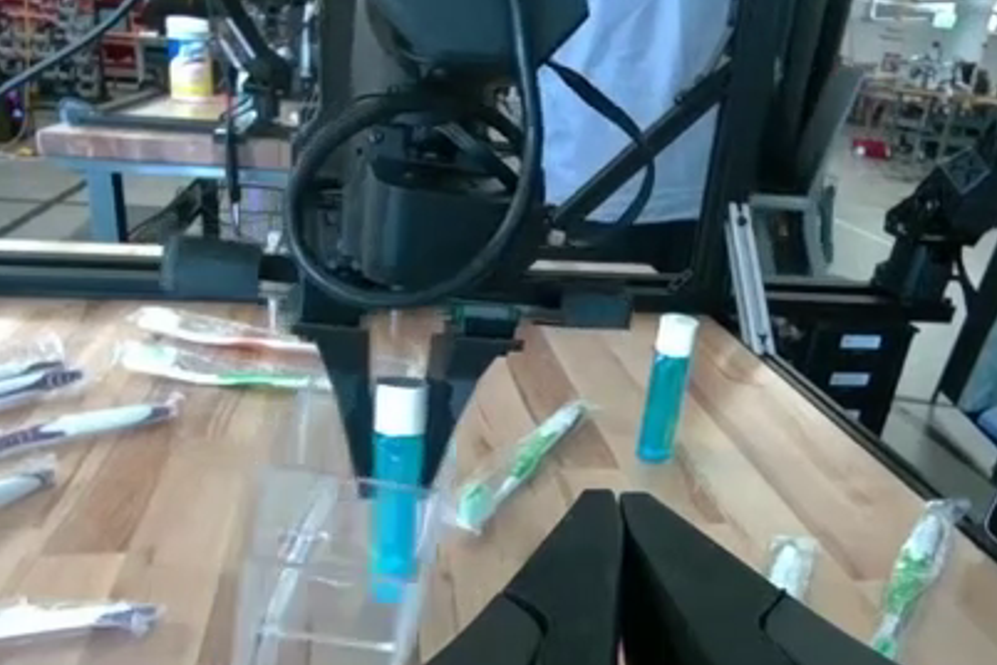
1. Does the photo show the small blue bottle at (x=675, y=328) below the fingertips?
no
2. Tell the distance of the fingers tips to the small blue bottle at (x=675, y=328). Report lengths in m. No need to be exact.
0.42
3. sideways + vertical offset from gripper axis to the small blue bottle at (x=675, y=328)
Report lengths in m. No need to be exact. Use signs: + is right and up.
(0.07, -0.08)
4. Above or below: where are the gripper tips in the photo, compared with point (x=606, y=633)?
above
